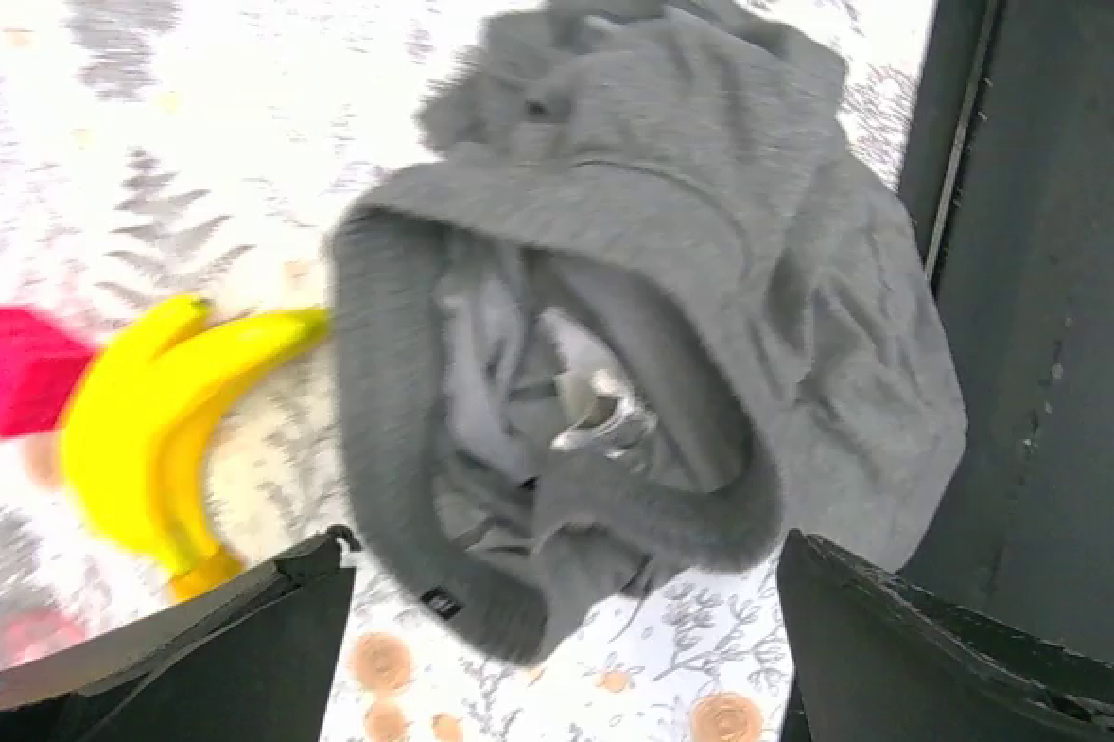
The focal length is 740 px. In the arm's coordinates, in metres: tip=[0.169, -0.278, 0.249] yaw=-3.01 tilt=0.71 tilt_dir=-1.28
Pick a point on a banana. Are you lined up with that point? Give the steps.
Banana: at (156, 436)
Going straight down, the gripper lands at: (626, 435)
Error right in the image ≈ -0.229 m
Error up in the image ≈ -0.006 m
Image right, in the arm's axes = (cos(yaw), sin(yaw)) = (cos(-3.01), sin(-3.01)) = (-0.991, -0.131)
Image up, in the arm's axes = (-sin(yaw), cos(yaw)) = (0.131, -0.991)
Move = error right × image right + error up × image up = -0.229 × (-0.991, -0.131) + (-0.006) × (0.131, -0.991) = (0.226, 0.036) m
Target = tip + move = (0.169, -0.278) + (0.226, 0.036) = (0.395, -0.242) m
Distance to move = √(0.226² + 0.036²) = 0.229 m
Lined up (within 0.02 m)? 0.229 ≥ 0.02, so no
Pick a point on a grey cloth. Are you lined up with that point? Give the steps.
Grey cloth: at (721, 248)
Going straight down, the gripper lands at: (626, 435)
Error right in the image ≈ 0.035 m
Error up in the image ≈ 0.070 m
Image right, in the arm's axes = (cos(yaw), sin(yaw)) = (cos(-3.01), sin(-3.01)) = (-0.991, -0.131)
Image up, in the arm's axes = (-sin(yaw), cos(yaw)) = (0.131, -0.991)
Move = error right × image right + error up × image up = 0.035 × (-0.991, -0.131) + 0.070 × (0.131, -0.991) = (-0.026, -0.074) m
Target = tip + move = (0.169, -0.278) + (-0.026, -0.074) = (0.143, -0.352) m
Distance to move = √((-0.026)² + (-0.074)²) = 0.078 m
Lined up (within 0.02 m)? 0.078 ≥ 0.02, so no
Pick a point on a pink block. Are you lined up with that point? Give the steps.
Pink block: at (12, 370)
Going straight down, the gripper lands at: (626, 435)
Error right in the image ≈ -0.318 m
Error up in the image ≈ 0.025 m
Image right, in the arm's axes = (cos(yaw), sin(yaw)) = (cos(-3.01), sin(-3.01)) = (-0.991, -0.131)
Image up, in the arm's axes = (-sin(yaw), cos(yaw)) = (0.131, -0.991)
Move = error right × image right + error up × image up = -0.318 × (-0.991, -0.131) + 0.025 × (0.131, -0.991) = (0.318, 0.017) m
Target = tip + move = (0.169, -0.278) + (0.318, 0.017) = (0.487, -0.261) m
Distance to move = √(0.318² + 0.017²) = 0.318 m
Lined up (within 0.02 m)? 0.318 ≥ 0.02, so no
